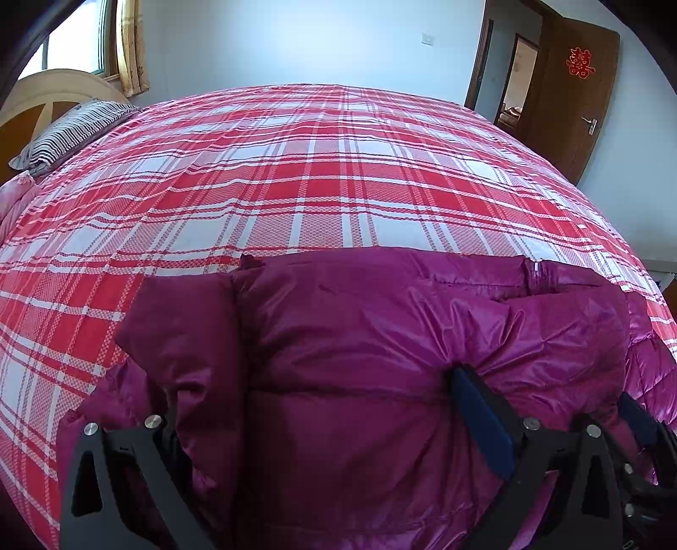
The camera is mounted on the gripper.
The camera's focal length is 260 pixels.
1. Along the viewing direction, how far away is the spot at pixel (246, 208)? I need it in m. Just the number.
0.208
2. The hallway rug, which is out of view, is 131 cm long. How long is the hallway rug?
The hallway rug is 131 cm long.
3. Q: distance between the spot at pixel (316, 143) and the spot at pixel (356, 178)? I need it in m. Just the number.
0.120
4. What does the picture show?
Black grippers are at a shiny purple padded garment on a bed with a checked cover, in a room with a window and an open door.
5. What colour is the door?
The door is dark brown.
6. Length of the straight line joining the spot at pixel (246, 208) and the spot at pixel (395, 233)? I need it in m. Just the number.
0.129
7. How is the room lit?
The room looks brightly lit, with daylight at the window in the upper left.
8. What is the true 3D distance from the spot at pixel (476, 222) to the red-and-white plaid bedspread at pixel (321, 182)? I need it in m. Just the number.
0.159
